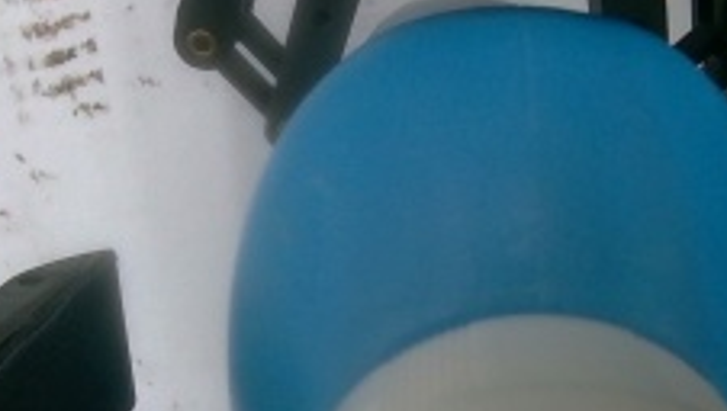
**Question:** Does the spot at pixel (x=570, y=136) or the spot at pixel (x=104, y=300) sit farther from the camera?
**Answer:** The spot at pixel (x=104, y=300) sits farther back.

**Question:** i need the depth for the spot at pixel (x=667, y=255)
**Answer:** I'd say 2.7 inches.

**Question:** From where this photo was taken, how far away is the spot at pixel (x=390, y=300)?
**Answer:** It's about 2.7 inches away.

**Question:** What's the camera depth reading for the spot at pixel (x=554, y=248)?
**Answer:** The camera is 2.6 inches from the spot at pixel (x=554, y=248).

**Question:** Please tell me the depth of the spot at pixel (x=461, y=139) as seen from the camera.
**Answer:** It's 2.8 inches away.

